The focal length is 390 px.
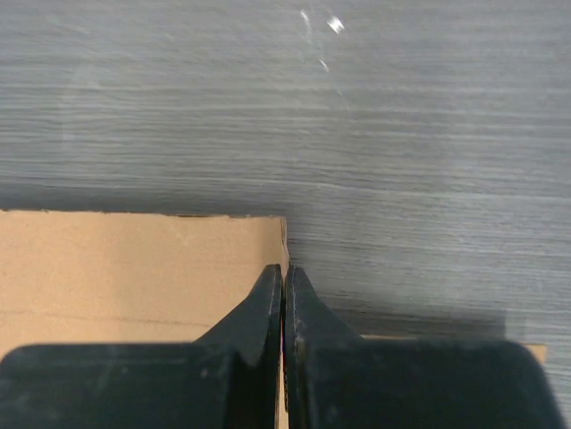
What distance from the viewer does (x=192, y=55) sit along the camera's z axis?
23.6cm

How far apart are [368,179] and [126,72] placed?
0.531ft

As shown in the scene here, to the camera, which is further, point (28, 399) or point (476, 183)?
point (476, 183)

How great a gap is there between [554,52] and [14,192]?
333 millimetres

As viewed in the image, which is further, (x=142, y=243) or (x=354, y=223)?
(x=354, y=223)

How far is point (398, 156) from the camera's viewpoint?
0.220 m

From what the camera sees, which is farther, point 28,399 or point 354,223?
point 354,223

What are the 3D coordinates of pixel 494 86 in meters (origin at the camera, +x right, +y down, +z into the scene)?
(0.117, -0.072, 0.215)

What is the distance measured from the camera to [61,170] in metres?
0.244

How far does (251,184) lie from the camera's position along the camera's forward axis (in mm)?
230

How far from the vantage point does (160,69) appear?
9.37 inches

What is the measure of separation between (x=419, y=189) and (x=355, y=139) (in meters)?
0.046

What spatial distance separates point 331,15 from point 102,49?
0.143m

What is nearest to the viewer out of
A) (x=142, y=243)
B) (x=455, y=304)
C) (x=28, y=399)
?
(x=28, y=399)

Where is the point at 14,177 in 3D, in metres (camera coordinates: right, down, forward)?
(-0.174, -0.024, 0.248)

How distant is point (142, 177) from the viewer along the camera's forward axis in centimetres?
23.8

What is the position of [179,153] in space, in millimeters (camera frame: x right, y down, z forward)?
(-64, -37, 235)

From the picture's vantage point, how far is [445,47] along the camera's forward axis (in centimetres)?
21.9

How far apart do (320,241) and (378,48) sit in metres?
0.116

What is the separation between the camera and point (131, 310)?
201 mm

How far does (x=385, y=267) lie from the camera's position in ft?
0.720

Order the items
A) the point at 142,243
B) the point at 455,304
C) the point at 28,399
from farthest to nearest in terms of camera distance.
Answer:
the point at 455,304
the point at 142,243
the point at 28,399

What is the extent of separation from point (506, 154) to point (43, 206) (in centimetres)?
28.0
